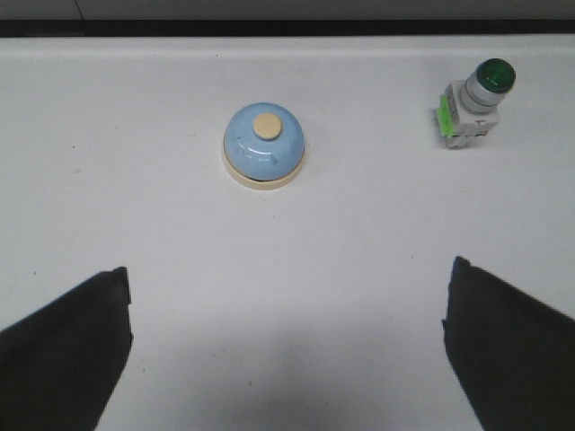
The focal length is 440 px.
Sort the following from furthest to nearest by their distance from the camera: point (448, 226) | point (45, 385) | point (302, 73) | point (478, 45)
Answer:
point (478, 45) → point (302, 73) → point (448, 226) → point (45, 385)

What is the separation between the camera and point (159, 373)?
28.2cm

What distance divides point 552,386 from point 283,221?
26.2 centimetres

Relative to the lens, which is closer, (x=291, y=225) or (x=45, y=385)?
(x=45, y=385)

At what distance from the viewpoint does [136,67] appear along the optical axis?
35.6 centimetres

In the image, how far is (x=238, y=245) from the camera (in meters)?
0.316

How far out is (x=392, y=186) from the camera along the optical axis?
0.347m

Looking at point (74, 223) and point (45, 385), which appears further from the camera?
point (74, 223)

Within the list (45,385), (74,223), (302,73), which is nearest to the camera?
(45,385)

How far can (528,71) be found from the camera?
0.401 meters

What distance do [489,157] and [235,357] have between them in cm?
25.4

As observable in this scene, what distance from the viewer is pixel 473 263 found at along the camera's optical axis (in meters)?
0.331

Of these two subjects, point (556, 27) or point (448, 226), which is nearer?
point (448, 226)

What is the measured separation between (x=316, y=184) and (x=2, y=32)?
277 mm

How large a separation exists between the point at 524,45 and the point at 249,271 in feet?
1.078

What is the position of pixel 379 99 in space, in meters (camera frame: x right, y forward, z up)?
(0.077, 0.374, 0.082)

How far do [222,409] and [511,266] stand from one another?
231mm

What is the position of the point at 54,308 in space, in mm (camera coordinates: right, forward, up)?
(-42, 79, -20)

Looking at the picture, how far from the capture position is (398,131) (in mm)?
365

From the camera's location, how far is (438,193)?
35.0 centimetres

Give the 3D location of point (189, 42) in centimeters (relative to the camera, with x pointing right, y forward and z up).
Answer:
(-8.3, 37.1, 12.8)

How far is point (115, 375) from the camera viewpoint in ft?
0.303

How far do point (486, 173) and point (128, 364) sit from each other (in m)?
0.301
